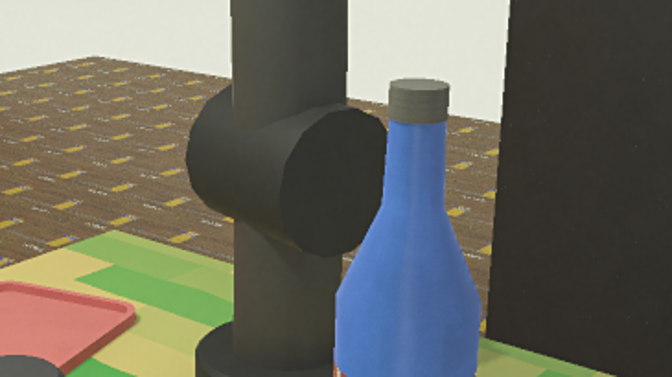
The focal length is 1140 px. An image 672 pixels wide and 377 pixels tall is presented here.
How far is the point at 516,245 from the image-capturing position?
2359 millimetres

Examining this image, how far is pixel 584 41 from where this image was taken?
85.83 inches

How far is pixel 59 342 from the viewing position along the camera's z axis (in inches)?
37.85

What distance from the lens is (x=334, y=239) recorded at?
81.8 cm

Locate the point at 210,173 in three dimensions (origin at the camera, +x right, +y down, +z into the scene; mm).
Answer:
(-93, -11, 839)

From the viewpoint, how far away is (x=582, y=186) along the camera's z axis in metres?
2.248

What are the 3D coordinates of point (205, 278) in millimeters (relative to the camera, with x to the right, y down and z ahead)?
(-131, 90, 1127)

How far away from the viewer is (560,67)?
7.278ft

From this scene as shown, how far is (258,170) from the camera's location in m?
0.793

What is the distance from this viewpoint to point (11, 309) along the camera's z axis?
1.026 m

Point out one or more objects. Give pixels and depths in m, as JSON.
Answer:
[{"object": "tray", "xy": [10, 330], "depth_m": 0.983}]
